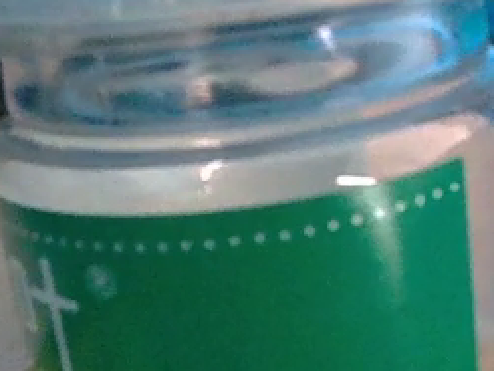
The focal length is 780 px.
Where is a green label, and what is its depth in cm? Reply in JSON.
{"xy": [276, 352], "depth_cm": 6.5}
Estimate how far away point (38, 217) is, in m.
0.068
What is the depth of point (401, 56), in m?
0.071
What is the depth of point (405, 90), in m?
0.070
